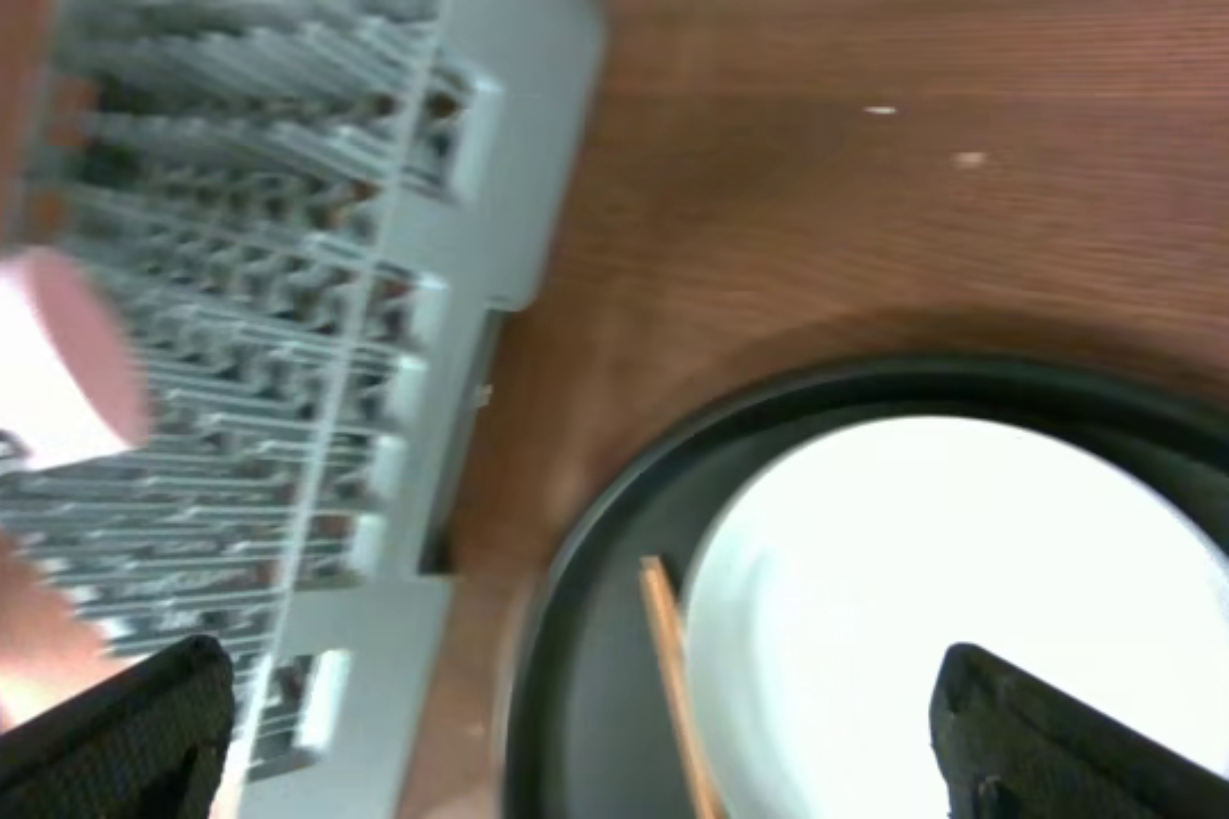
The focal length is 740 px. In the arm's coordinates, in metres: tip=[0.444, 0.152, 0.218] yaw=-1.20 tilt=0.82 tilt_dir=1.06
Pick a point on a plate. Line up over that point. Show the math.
Plate: at (931, 533)
Where the gripper would land: (917, 586)
Offset right in the picture: about 0.007 m
Offset up in the picture: about 0.020 m
Picture right, in the arm's axes = (cos(yaw), sin(yaw)) = (cos(-1.20), sin(-1.20)) = (0.362, -0.932)
Picture up, in the arm's axes = (-sin(yaw), cos(yaw)) = (0.932, 0.362)
Move = offset right * picture right + offset up * picture up = 0.007 * (0.362, -0.932) + 0.020 * (0.932, 0.362) = (0.021, 0.001) m
Goal = tip + move = (0.444, 0.152) + (0.021, 0.001) = (0.465, 0.153) m
Distance to move = sqrt(0.021^2 + 0.001^2) = 0.021 m
Already lined up (within 0.02 m)? 0.021 >= 0.02, so no
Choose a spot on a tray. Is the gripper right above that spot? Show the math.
Tray: at (592, 763)
Where the gripper would land: (917, 586)
Offset right in the picture: about -0.147 m
Offset up in the picture: about -0.086 m
Picture right, in the arm's axes = (cos(yaw), sin(yaw)) = (cos(-1.20), sin(-1.20)) = (0.362, -0.932)
Picture up, in the arm's axes = (-sin(yaw), cos(yaw)) = (0.932, 0.362)
Move = offset right * picture right + offset up * picture up = -0.147 * (0.362, -0.932) + (-0.086) * (0.932, 0.362) = (-0.133, 0.106) m
Goal = tip + move = (0.444, 0.152) + (-0.133, 0.106) = (0.311, 0.258) m
Distance to move = sqrt((-0.133)^2 + 0.106^2) = 0.170 m
Lined up (within 0.02 m)? 0.170 >= 0.02, so no
